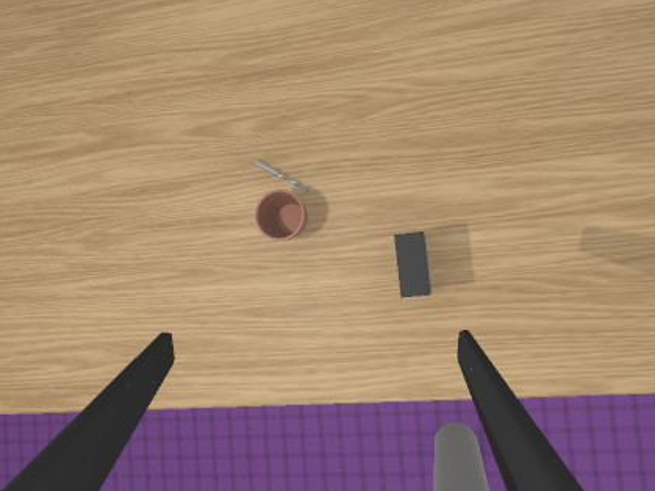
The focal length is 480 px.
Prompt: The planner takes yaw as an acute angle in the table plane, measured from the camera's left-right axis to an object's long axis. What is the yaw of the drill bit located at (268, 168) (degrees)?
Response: 29 deg

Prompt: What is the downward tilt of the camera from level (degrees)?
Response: 77 deg

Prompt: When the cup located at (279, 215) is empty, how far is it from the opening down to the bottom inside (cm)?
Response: 3.7 cm

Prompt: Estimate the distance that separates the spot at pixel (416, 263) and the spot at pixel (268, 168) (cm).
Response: 18.4 cm

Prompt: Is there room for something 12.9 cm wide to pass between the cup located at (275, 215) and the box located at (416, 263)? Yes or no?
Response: no

